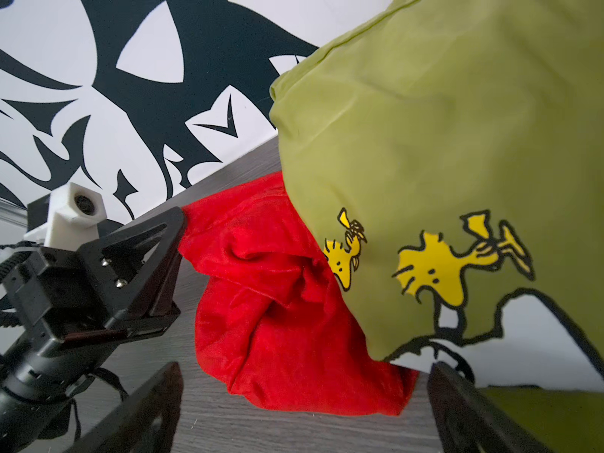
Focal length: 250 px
Prompt: Find how much deeper the red cloth seen at column 275, row 295 is than the spot at pixel column 435, row 135 in this image. Answer in cm.
Response: about 4.5 centimetres

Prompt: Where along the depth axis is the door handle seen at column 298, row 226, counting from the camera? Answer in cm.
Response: no door handle in view

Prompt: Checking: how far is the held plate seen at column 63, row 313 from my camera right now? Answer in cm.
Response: not found

